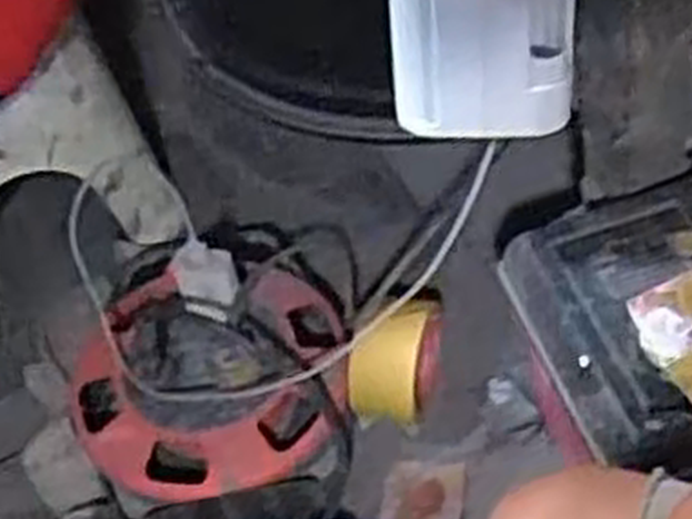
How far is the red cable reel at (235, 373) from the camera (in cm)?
90.5
